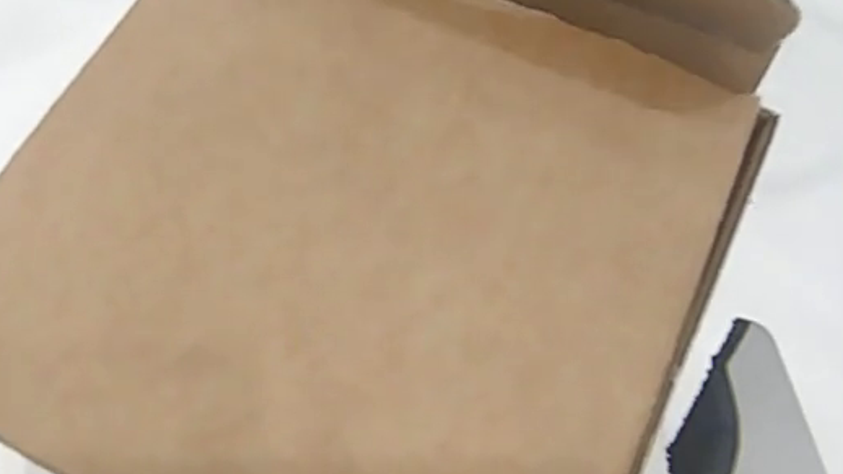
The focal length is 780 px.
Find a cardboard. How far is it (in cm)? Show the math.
Position in the image: (347, 271)
Edge pixels: (96, 54), (670, 381)
Span in the image = √((670 - 96)² + (381 - 54)²) = 661 px
Actual span ≈ 8.6 cm
Distance = focal length · actual span / span in the image = 780 · 8.6 / 661 = 10.1 cm
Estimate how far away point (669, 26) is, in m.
0.102
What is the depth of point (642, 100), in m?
0.104
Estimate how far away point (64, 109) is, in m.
0.105
